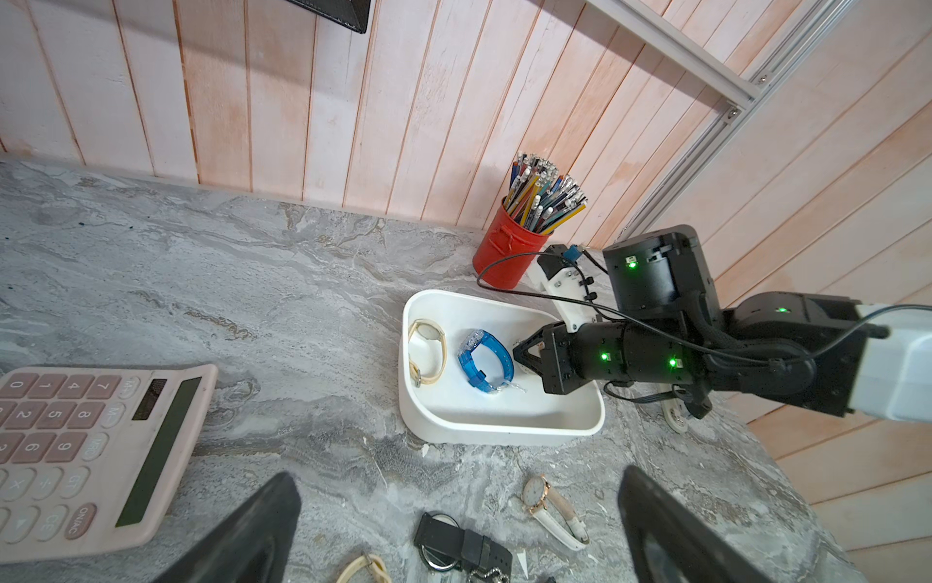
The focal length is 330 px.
- In a per-half count of items, which half's total, right or left, does the pink calculator add to?
A) left B) right
- A
- Reading the picture downward from its upper edge, which comes last, the blue watch or the pink calculator?
A) the pink calculator B) the blue watch
- A
- If the blue watch and the pink calculator were packed into a tray keeping their left-to-right order from the photo, which end would the pink calculator go in, right or left?
A) right B) left
- B
- If a photographer sorted just the blue watch and the pink calculator into near and far layers, would the blue watch go in the background or the foreground?
A) the foreground B) the background
- B
- If a loop walks image rows from top to bottom, which of the blue watch or the pink calculator does it hit last?
A) the pink calculator B) the blue watch
- A
- Should the photographer's focus distance for the blue watch be set farther or nearer compared with that for the pink calculator?
A) nearer B) farther
- B
